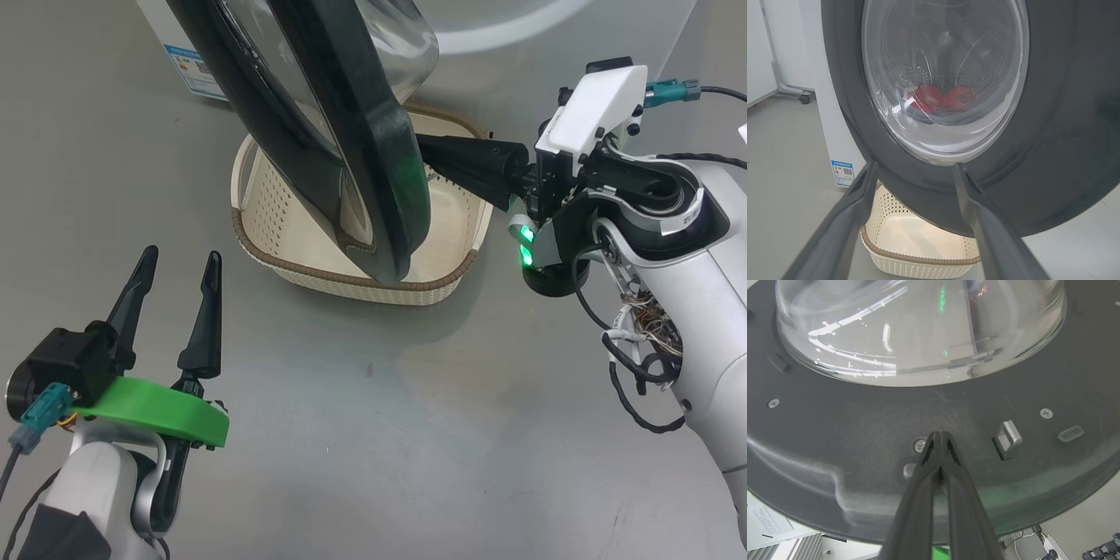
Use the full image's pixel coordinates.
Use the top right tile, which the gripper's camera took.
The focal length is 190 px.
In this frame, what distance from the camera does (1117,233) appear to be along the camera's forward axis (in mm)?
661

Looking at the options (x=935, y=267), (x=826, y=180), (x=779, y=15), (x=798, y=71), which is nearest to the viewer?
(x=935, y=267)

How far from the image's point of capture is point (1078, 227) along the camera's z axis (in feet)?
2.162

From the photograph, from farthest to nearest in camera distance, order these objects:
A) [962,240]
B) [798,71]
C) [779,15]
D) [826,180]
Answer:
1. [798,71]
2. [779,15]
3. [826,180]
4. [962,240]

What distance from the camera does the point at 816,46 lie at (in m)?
0.382

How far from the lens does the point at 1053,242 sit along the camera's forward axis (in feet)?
1.940

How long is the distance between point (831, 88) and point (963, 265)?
47.5cm

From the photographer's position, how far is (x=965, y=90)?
0.460 m

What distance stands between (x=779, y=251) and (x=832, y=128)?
34.0cm

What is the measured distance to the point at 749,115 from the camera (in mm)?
921

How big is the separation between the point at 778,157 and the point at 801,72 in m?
0.585

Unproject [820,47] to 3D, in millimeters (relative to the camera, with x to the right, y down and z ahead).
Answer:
(-234, -193, 383)

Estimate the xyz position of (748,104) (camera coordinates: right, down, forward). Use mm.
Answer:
(-929, -185, 872)

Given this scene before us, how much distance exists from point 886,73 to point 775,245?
51.9cm

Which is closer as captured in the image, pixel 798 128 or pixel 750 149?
pixel 750 149

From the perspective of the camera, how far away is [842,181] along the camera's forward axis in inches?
23.31

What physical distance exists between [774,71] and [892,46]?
3.361ft

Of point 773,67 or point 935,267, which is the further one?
point 773,67

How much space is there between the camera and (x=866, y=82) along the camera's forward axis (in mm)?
411

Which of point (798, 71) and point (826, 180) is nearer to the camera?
point (826, 180)

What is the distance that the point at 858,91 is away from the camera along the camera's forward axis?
40.9 cm

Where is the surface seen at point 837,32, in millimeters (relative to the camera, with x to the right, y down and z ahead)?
(-180, -202, 347)

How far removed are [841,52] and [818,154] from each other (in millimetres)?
542
